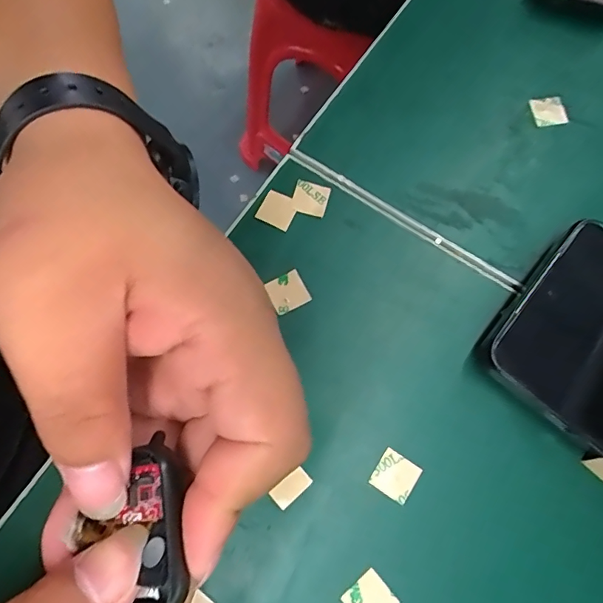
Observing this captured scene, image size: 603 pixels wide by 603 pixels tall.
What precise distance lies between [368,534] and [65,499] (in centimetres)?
10.4

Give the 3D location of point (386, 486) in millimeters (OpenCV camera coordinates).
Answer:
(32, 70, 178)

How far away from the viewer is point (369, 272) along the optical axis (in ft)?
0.646

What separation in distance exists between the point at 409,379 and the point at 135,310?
0.365 feet

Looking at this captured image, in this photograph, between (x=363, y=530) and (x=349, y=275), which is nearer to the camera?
(x=363, y=530)

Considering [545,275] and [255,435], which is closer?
[255,435]

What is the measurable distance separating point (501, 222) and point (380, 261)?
6.0 centimetres

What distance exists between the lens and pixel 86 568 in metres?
0.123

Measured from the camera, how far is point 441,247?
20.6 centimetres

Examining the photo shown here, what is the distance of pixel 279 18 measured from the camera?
2.173 feet

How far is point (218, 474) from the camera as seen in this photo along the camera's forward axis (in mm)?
120

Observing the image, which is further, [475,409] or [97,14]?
[97,14]

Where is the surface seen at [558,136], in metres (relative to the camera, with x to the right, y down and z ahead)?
(0.121, -0.078, 0.223)

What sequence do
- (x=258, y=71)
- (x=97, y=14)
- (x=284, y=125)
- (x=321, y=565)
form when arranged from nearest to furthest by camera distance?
(x=321, y=565) → (x=97, y=14) → (x=258, y=71) → (x=284, y=125)

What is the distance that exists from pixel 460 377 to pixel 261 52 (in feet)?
2.363

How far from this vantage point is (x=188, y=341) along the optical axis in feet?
0.404

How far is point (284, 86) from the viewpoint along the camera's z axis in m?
1.097

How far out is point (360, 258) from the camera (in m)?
0.200

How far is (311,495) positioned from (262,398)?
0.247 feet

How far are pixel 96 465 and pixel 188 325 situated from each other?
0.045 m

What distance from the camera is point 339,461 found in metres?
0.181

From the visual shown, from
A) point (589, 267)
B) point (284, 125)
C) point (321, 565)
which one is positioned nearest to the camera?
point (321, 565)

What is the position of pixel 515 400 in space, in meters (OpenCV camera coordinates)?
(0.082, 0.038, 0.182)
